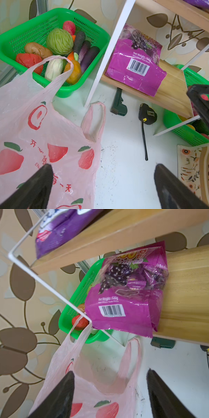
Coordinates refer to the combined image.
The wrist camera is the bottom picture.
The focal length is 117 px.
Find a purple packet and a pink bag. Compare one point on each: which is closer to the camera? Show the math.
Purple packet: pixel (126, 303), depth ≈ 18.2 cm
Pink bag: pixel (93, 389), depth ≈ 27.4 cm
Comparison: 18.2 < 27.4
Closer to the camera: purple packet
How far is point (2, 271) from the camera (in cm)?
39.2
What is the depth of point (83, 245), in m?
0.096
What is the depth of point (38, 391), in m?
0.488
